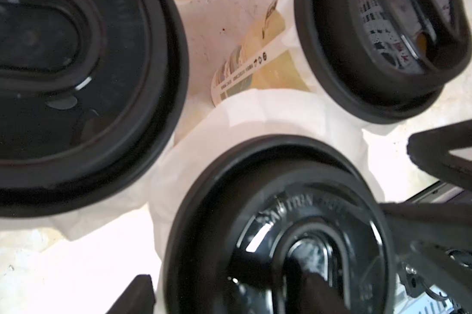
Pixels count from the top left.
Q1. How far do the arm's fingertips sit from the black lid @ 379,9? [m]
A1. Approx. 0.114 metres

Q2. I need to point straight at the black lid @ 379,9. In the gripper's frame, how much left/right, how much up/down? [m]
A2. Right: 0.062 metres / up: 0.074 metres

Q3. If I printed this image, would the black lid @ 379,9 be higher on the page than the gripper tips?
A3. Yes

